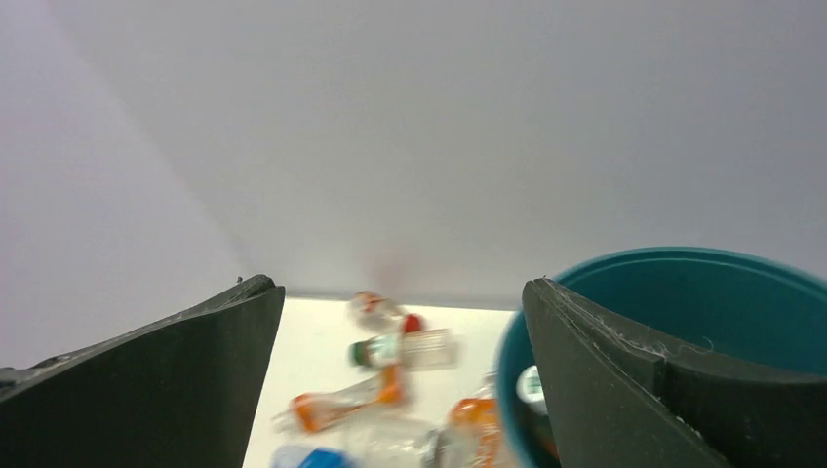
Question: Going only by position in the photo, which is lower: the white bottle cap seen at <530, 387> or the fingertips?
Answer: the white bottle cap seen at <530, 387>

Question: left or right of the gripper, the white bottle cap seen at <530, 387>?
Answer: right

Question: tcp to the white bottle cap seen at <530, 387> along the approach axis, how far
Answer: 0.026 m

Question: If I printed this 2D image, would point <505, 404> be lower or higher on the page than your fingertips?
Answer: lower

